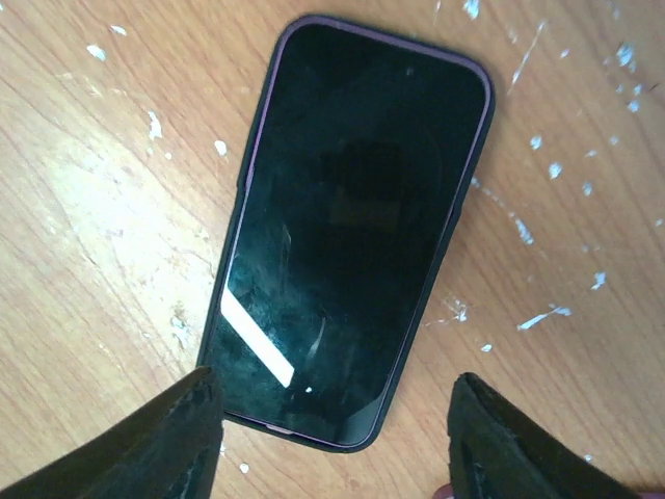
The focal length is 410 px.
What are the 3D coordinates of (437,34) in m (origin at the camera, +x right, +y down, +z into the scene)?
(0.037, -0.074, 0.141)

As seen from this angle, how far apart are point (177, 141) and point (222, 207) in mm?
30

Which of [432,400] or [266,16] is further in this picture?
[432,400]

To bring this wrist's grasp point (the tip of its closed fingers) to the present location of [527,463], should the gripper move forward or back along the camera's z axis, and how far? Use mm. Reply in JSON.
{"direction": "back", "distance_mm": 38}

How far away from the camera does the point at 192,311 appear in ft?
0.535

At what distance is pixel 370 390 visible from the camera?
15.3 centimetres

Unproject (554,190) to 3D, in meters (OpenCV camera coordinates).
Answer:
(0.081, -0.021, 0.148)

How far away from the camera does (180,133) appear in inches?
5.96

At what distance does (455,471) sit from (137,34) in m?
0.170

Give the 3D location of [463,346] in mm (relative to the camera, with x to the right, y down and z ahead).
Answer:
(52, 39, 160)

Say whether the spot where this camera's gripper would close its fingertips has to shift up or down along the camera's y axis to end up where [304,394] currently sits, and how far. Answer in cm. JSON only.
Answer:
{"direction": "down", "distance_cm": 2.3}

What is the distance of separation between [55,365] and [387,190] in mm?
156

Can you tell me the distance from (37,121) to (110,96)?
0.101 feet

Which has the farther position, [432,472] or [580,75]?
[432,472]

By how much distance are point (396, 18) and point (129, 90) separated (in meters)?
0.101

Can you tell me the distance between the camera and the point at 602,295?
15.3 centimetres

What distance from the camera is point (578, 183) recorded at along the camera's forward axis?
0.147 m

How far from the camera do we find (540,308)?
15.5 cm

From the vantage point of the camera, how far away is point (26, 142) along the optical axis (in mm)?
155

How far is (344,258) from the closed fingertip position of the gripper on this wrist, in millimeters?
57

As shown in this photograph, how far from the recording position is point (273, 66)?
0.134 meters

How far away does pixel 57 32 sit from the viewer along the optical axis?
0.148 m

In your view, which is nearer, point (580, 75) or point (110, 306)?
point (580, 75)

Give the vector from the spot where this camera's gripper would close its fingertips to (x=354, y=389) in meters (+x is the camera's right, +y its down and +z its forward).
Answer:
(0.007, 0.021, 0.058)
